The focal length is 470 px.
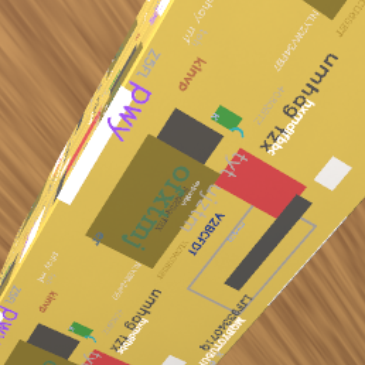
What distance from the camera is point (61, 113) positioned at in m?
0.213

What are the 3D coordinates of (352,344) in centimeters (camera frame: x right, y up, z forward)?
(9.7, -9.4, 28.5)

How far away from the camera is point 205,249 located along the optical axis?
0.144 meters

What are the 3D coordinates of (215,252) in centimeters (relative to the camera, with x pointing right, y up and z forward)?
(1.0, -2.1, 14.5)

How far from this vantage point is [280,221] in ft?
0.468

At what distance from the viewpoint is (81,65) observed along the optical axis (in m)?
0.205

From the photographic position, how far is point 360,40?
4.90 inches

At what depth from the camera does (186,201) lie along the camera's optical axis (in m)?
0.137

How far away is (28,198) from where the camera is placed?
227 mm

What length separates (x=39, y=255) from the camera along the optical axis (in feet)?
0.456

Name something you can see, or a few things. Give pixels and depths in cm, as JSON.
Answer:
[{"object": "box", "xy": [228, 153], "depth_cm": 13.2}]
